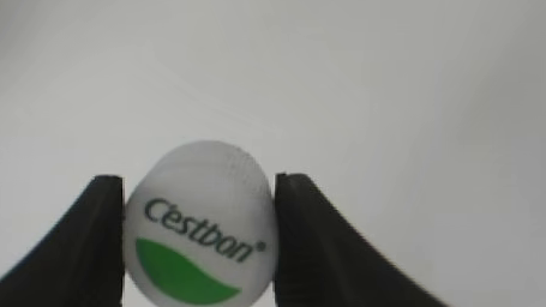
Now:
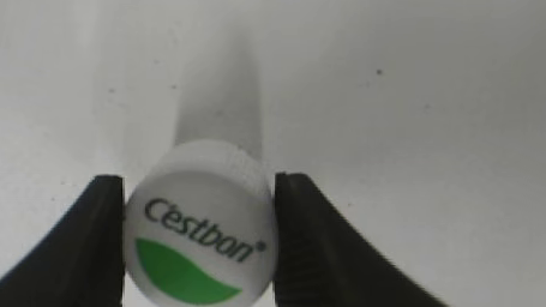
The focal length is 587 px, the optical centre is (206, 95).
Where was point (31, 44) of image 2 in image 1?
[276, 134]
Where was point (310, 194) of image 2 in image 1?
on the gripper
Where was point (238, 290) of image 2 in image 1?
moved
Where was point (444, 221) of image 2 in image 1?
hidden
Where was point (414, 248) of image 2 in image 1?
hidden
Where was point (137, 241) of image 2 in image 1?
moved
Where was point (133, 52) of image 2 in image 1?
[319, 157]
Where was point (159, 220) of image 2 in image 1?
moved
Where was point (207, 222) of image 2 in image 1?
moved
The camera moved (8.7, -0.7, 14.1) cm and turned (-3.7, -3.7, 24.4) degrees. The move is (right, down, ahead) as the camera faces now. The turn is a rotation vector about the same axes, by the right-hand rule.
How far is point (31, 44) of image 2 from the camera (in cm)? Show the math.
In image 1: (276, 134)
Lens distortion: small
Without the rotation = (276, 134) rotated by (3.7, 3.7, -24.4) degrees = (316, 57)
Parallax in x = 316 - 31 = 285 px
Pixels from centre = 316 - 206 = 110 px
Depth = (focal length * move right - pixels from centre * move ahead) / parallax = (587 * 8.7 - 110 * 14.1) / 285 = (5106.9 - 1551) / 285 = 3555.9 / 285 = 12.5 cm
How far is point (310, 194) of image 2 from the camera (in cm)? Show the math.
In image 1: it moves with the camera, so can't triangulate
Estimated depth: about 10.6 cm
